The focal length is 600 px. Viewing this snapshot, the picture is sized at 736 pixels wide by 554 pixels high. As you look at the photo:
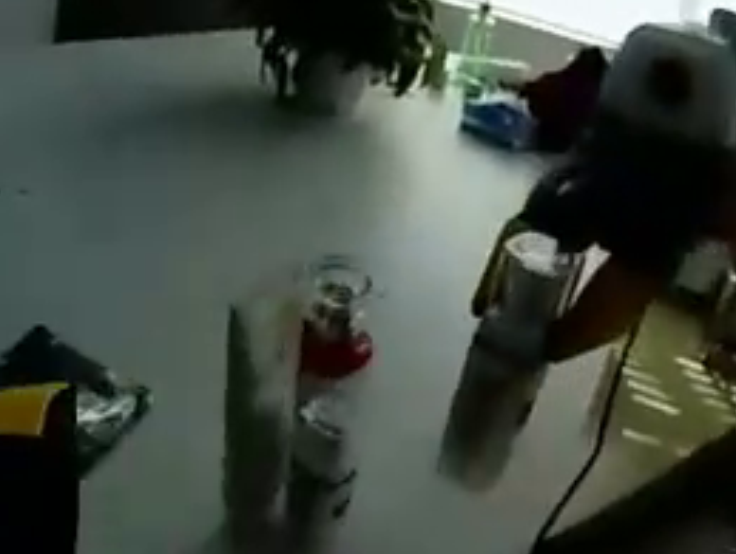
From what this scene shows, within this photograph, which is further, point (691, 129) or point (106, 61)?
point (106, 61)

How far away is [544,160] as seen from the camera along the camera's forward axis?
108.7 cm

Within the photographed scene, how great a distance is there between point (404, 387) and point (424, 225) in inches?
12.19

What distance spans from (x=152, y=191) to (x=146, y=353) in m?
0.286

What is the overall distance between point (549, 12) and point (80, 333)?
2266 millimetres

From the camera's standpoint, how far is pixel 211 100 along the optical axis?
3.305ft

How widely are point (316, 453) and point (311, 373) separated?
4.2 cm

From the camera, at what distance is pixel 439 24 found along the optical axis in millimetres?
2346

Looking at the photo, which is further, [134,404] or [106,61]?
[106,61]

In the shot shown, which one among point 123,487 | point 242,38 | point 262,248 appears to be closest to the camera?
point 123,487

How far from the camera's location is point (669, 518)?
0.290 meters

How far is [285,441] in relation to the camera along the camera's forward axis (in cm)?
30.0

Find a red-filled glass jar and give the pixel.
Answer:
[331, 322]

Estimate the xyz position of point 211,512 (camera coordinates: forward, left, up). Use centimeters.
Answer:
(34.8, 9.6, -15.2)

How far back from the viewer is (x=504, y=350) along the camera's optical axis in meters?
0.229

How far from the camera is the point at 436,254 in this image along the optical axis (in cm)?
69.9

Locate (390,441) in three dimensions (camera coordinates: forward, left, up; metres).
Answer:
(0.433, -0.015, -0.123)

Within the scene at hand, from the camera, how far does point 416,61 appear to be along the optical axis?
3.211ft
